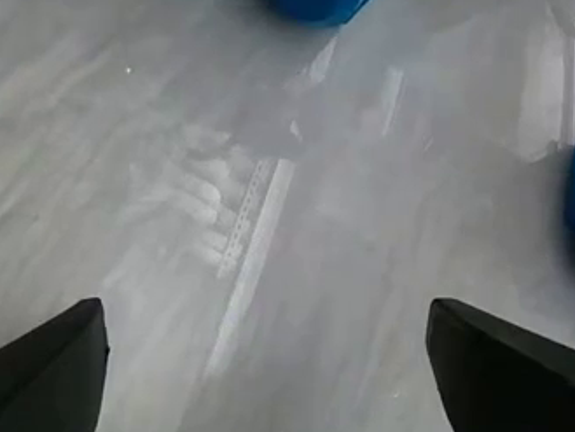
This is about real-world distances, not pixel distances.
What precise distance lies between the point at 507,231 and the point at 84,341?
5.63 inches

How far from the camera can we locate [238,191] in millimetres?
139

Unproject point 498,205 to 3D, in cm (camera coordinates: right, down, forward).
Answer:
(6.6, -0.3, 18.9)

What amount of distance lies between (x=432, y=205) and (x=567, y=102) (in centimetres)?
9.7

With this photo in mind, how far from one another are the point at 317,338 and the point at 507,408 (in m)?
0.056

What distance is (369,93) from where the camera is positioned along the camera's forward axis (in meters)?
0.178

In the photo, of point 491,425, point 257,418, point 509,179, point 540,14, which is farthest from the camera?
point 540,14

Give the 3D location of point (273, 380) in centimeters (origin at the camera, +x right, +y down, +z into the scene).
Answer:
(-0.3, 3.7, 12.6)

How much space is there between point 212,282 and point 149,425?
3.4 cm

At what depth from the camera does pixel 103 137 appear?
125 millimetres

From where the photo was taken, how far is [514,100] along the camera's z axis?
216 mm

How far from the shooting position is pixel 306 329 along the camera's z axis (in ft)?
0.442

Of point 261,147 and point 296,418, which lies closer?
point 296,418

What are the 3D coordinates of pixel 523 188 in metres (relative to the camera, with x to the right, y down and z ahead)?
(0.077, -0.009, 0.199)

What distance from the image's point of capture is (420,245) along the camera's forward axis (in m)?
0.165

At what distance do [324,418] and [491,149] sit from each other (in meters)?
0.114

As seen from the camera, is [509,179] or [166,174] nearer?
[166,174]

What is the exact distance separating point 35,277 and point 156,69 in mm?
62

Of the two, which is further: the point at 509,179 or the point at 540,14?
the point at 540,14

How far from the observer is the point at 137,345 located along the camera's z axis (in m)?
0.112

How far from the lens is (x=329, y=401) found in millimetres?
131

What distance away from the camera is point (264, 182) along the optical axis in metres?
0.144

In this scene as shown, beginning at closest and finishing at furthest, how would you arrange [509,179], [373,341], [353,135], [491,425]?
[491,425], [373,341], [353,135], [509,179]
